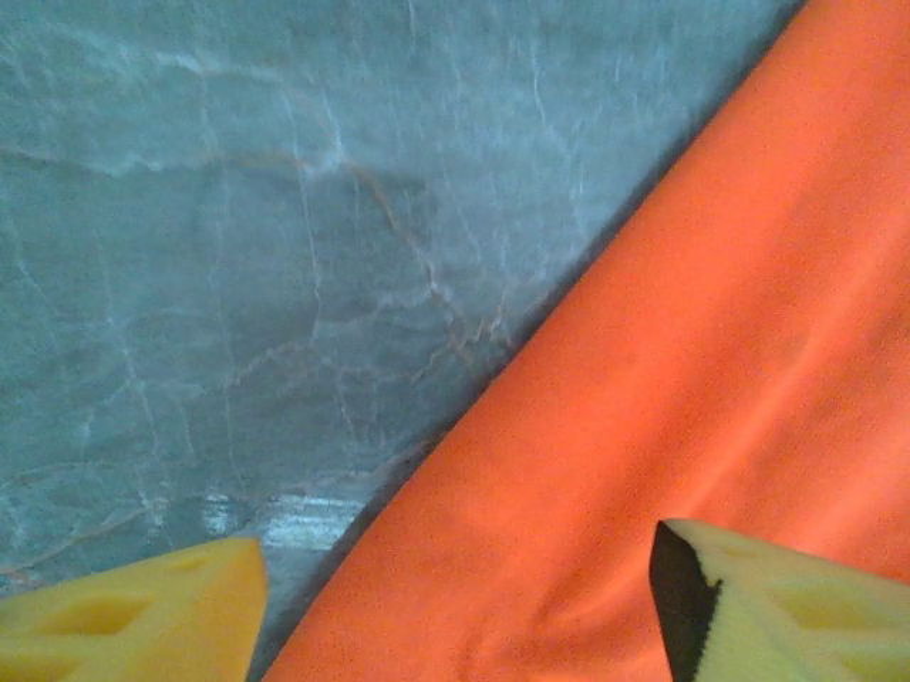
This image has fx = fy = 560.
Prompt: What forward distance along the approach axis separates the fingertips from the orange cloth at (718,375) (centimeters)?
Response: 5.5 cm.

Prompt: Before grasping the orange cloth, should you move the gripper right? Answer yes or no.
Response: Yes.

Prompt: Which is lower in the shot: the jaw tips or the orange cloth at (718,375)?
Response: The jaw tips.

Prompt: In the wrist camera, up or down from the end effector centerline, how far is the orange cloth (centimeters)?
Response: 0.3 cm up.

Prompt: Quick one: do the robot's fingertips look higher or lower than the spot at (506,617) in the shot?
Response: Higher.

